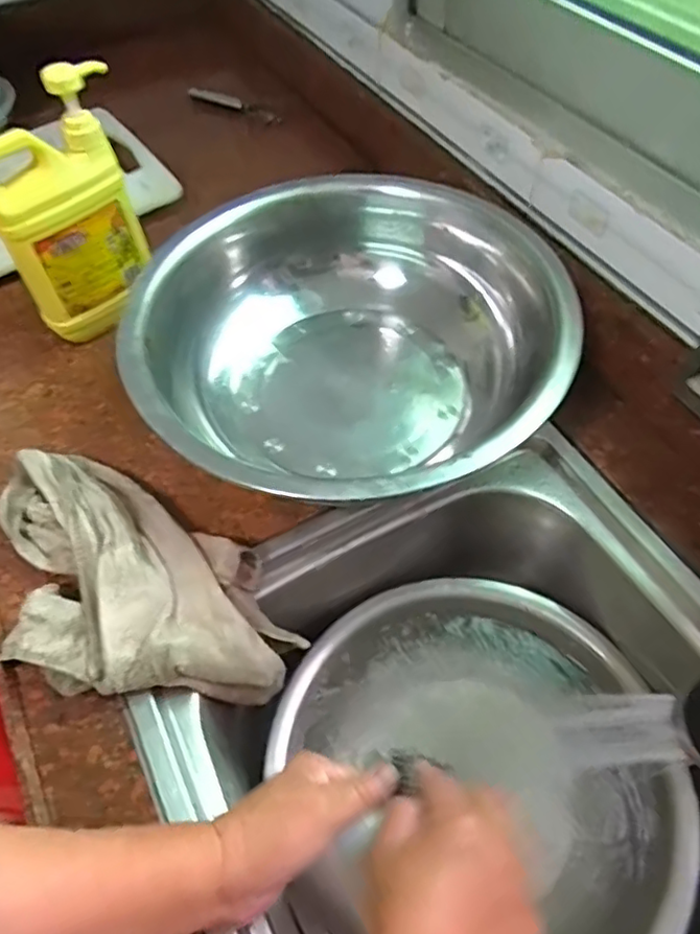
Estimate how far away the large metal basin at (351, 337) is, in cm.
58.5
